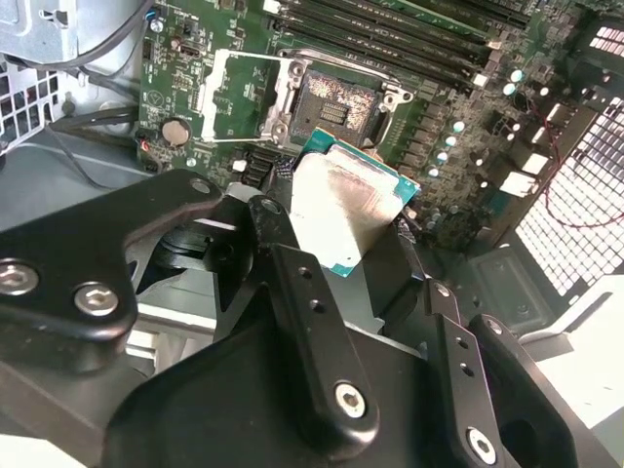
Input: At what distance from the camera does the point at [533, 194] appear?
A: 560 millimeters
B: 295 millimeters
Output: B
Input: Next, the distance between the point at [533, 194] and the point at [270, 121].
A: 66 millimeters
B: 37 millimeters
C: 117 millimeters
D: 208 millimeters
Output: D
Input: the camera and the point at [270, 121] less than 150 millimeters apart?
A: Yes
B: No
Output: B
